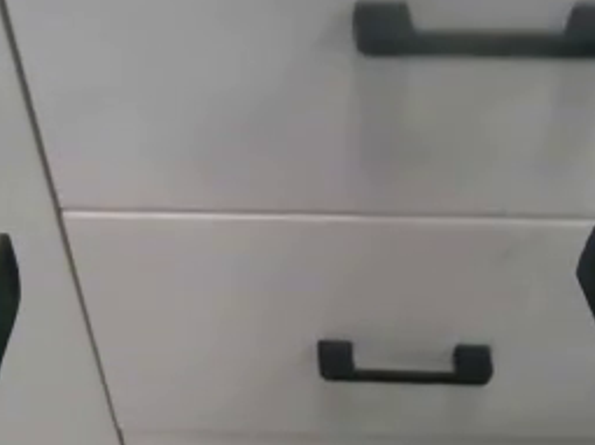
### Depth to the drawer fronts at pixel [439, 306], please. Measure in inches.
17.4 in.

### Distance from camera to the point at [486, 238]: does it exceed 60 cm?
No.

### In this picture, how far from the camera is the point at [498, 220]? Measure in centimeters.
39.2 cm.

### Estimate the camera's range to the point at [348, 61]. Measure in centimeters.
32.3 cm.

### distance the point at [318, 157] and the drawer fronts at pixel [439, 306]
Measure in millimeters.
136 mm.

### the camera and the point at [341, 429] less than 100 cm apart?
Yes.

